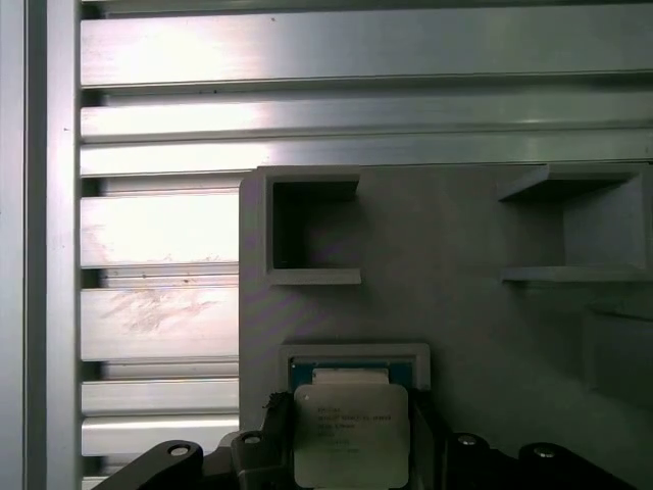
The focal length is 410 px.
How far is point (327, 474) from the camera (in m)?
0.149
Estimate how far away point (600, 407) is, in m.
0.165
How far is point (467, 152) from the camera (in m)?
0.177
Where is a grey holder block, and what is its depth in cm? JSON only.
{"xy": [599, 199], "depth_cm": 14.5}
